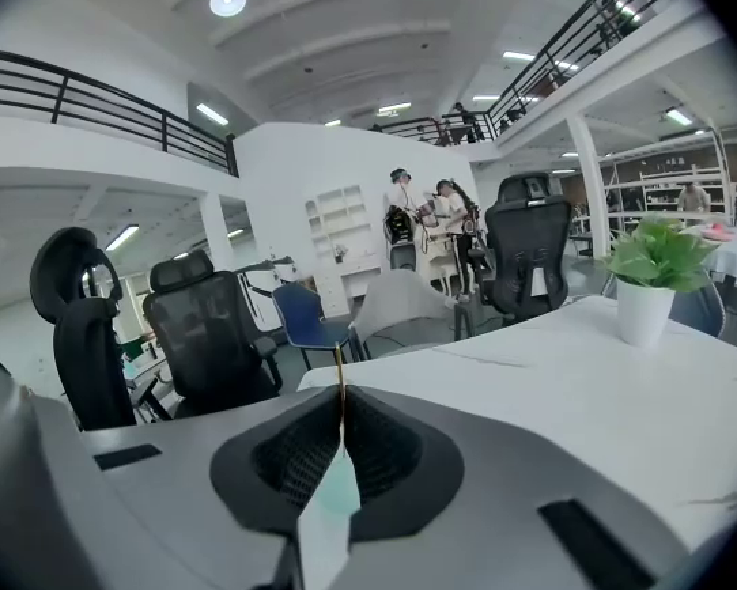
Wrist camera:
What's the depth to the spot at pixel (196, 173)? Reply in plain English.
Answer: Its depth is about 2.21 m.
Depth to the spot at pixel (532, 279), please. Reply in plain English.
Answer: The depth is 1.21 m.
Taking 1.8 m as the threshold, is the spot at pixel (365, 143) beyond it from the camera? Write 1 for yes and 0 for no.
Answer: 1
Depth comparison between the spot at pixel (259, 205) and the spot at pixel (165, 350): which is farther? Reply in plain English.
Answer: The spot at pixel (259, 205), by depth.
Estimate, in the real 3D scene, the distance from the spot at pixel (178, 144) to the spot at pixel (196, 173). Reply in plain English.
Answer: Somewhere around 0.79 m.
